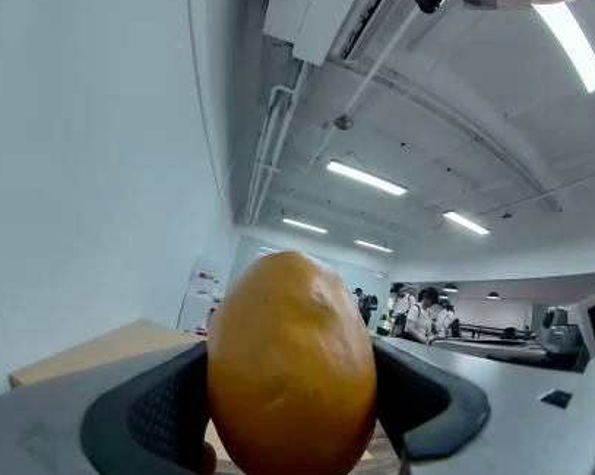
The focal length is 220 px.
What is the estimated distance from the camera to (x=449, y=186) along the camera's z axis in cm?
343.5

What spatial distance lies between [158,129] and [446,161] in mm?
3604

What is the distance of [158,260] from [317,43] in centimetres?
177.7

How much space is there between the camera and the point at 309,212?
5.30 metres

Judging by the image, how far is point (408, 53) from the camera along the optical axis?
1.44m

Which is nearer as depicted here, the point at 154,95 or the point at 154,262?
the point at 154,95

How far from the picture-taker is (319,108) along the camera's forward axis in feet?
8.59

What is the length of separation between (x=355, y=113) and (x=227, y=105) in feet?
5.48

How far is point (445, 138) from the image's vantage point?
2.46 metres

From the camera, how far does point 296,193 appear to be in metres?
5.25

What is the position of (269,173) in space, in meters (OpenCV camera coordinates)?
(-0.377, -0.886, 2.932)

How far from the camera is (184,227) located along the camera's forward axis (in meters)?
1.62

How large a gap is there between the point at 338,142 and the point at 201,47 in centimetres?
272.3

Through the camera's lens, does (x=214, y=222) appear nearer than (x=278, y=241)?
Yes

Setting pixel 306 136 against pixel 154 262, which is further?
pixel 306 136

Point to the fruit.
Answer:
[291,371]

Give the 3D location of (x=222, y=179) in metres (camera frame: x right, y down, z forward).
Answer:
(-0.901, -0.712, 2.528)

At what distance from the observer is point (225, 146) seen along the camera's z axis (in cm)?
216.4
